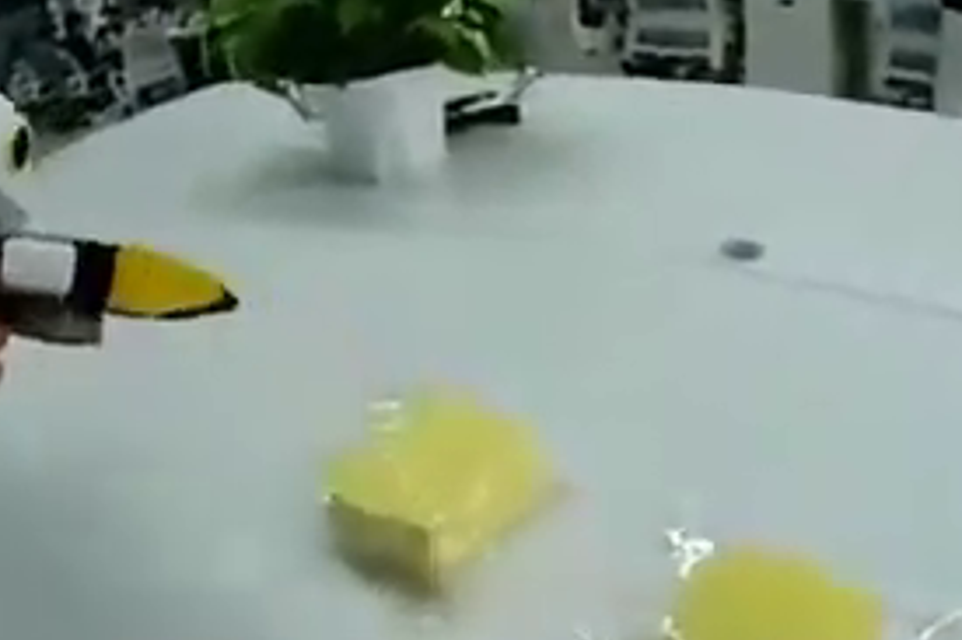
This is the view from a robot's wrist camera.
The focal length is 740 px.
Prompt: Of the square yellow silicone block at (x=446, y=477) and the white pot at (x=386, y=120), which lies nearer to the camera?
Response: The square yellow silicone block.

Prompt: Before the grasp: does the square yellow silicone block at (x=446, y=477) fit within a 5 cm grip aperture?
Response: No.

